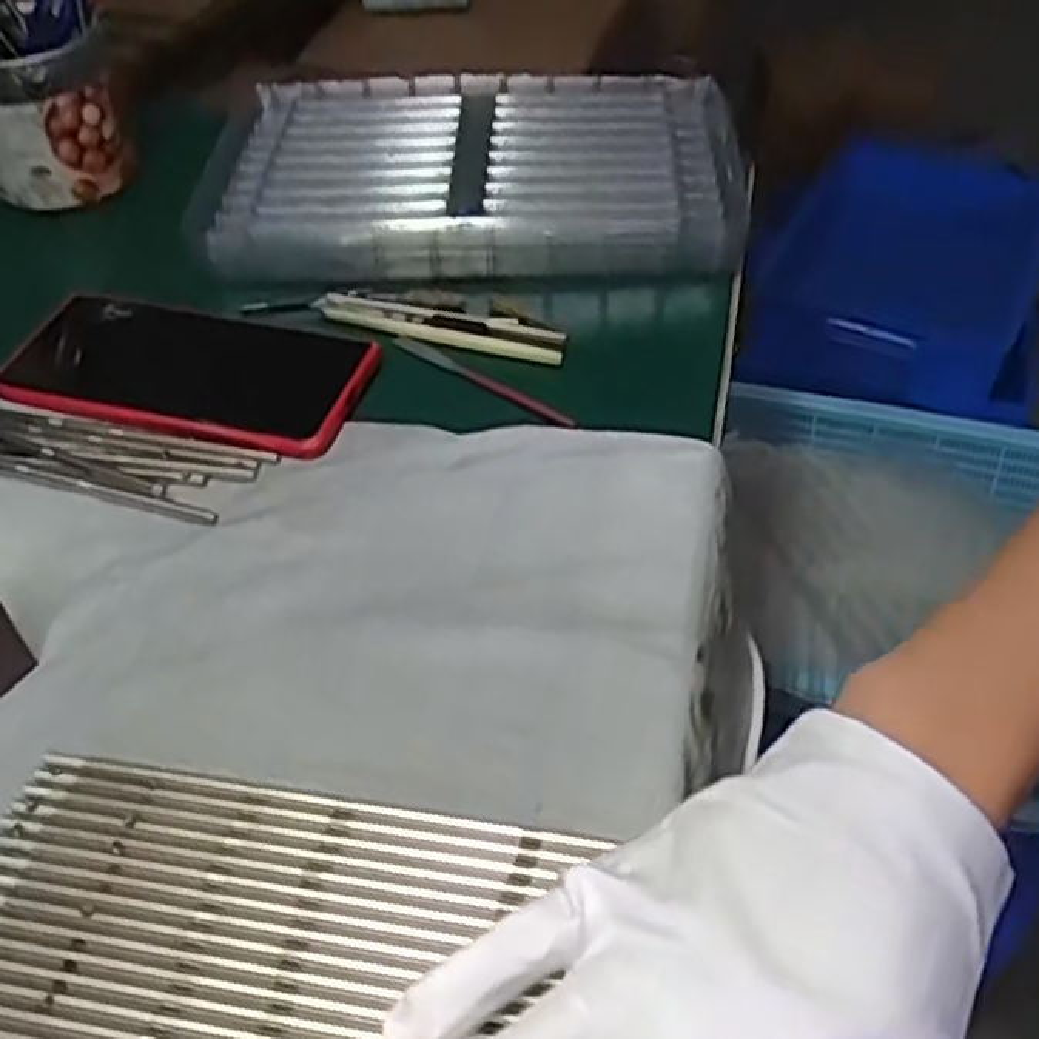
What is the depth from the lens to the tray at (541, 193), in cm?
60.0
